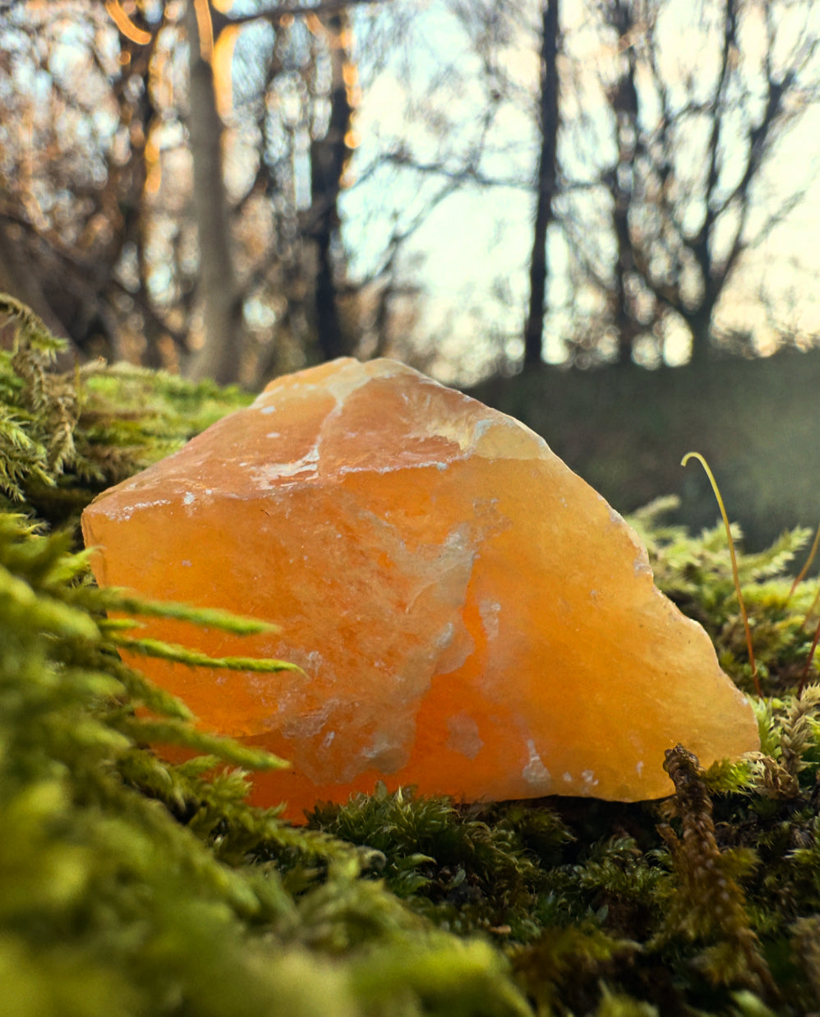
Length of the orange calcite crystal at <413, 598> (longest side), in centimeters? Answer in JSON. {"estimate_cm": 6.0}
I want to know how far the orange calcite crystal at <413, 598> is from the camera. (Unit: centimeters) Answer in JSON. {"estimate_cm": 7.5}
